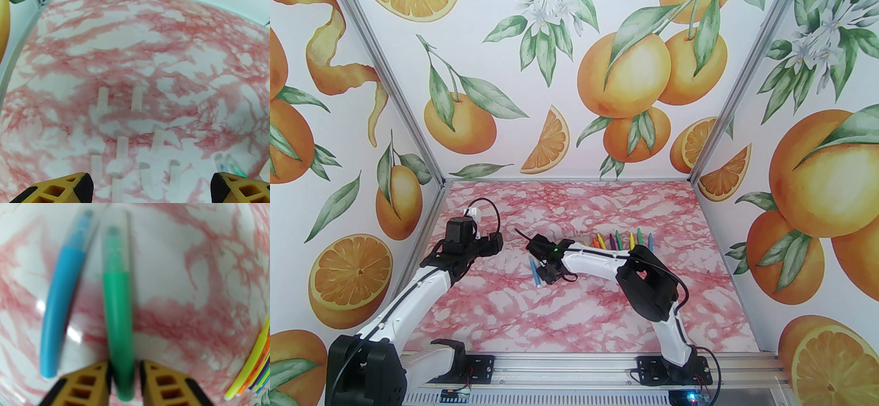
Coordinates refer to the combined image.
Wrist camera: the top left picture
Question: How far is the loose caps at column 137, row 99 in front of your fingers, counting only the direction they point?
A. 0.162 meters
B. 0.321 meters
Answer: A

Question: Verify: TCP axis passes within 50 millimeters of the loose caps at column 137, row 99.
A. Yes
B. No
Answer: A

